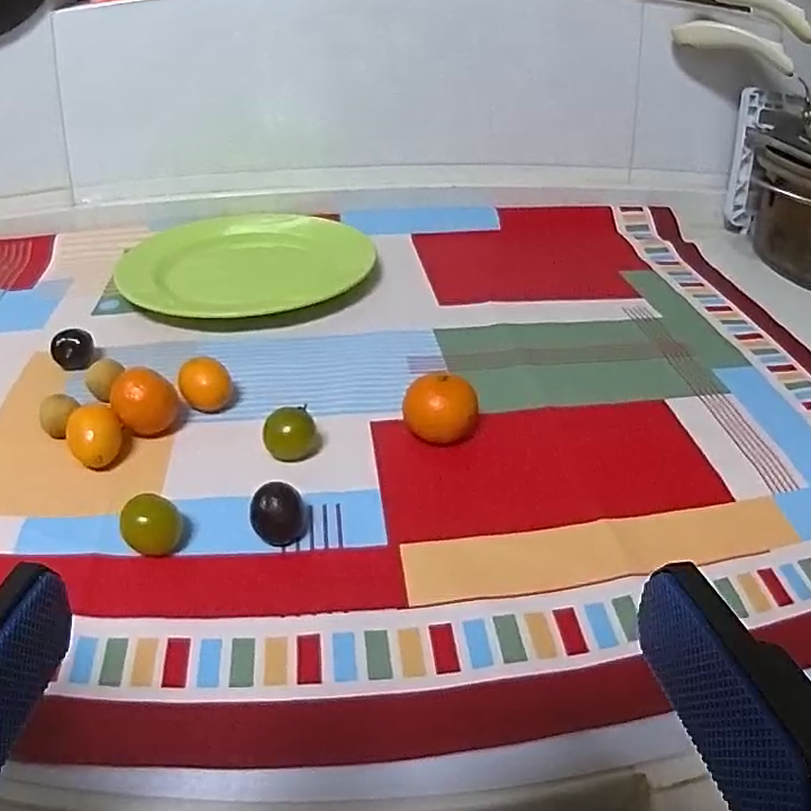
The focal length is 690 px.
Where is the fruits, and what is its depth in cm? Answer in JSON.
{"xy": [142, 400], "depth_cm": 37.2}
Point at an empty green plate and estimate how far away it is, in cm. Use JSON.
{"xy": [246, 265], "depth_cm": 59.6}
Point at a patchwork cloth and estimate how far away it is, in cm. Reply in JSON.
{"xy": [558, 476], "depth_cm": 34.9}
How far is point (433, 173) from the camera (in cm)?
67.8
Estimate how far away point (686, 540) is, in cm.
30.2
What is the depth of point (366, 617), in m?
0.274
